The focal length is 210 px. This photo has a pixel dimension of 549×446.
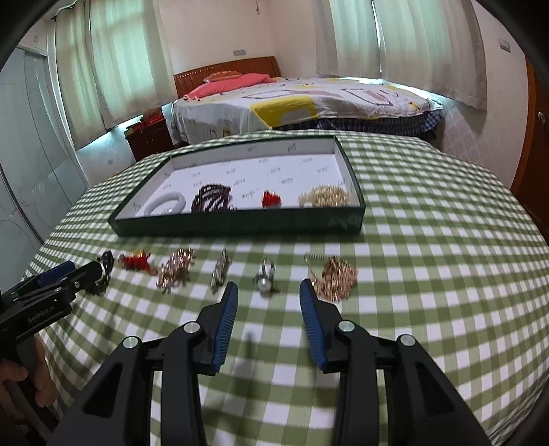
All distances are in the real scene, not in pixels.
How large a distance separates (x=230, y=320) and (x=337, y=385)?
0.08 metres

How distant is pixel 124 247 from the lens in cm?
24.4

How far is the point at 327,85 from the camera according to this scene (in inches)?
37.77

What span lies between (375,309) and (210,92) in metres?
2.20

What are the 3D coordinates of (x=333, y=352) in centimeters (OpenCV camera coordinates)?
(2.4, 4.3, 6.6)

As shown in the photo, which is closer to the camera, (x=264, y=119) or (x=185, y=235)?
(x=185, y=235)

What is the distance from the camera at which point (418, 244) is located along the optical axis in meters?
0.17

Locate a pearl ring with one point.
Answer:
[265, 276]

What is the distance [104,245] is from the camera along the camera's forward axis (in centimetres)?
25.8

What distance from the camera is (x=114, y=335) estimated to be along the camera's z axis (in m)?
0.15

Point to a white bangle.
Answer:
[165,206]

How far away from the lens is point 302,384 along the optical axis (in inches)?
4.37

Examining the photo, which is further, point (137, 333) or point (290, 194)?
point (290, 194)

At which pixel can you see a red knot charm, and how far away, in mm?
[136,261], 206 mm

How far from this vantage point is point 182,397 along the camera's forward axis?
0.04 m

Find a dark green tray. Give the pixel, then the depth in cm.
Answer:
[240,225], 21.0 cm

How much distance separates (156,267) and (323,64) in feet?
7.57

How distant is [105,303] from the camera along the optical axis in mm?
177

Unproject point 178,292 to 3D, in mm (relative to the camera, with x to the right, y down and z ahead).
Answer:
(-84, 53, 180)

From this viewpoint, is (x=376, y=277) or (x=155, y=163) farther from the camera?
(x=155, y=163)

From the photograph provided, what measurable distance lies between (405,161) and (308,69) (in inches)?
92.77

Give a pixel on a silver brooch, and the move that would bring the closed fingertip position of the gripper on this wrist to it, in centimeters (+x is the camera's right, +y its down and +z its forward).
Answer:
(221, 269), offset (-4.3, -0.5, 5.9)

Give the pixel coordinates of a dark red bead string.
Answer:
[211,199]
